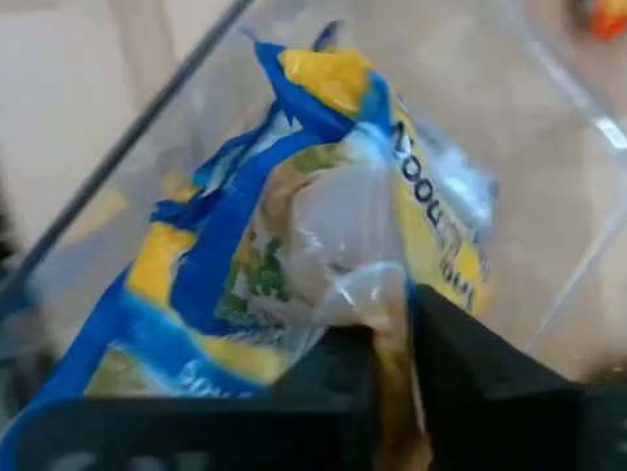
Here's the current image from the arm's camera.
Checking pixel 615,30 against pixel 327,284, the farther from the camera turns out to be pixel 615,30.
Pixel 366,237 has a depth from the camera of 0.088 metres.
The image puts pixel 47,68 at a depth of 0.219 metres.
